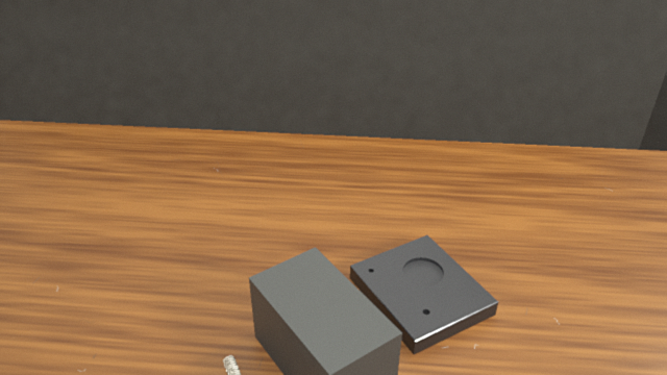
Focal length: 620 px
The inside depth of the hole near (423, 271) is 0.003 m.
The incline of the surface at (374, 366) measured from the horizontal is 90°.
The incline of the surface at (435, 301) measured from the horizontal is 0°.
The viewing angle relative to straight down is 54°.
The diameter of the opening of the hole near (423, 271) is 0.031 m.
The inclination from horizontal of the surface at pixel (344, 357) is 0°.
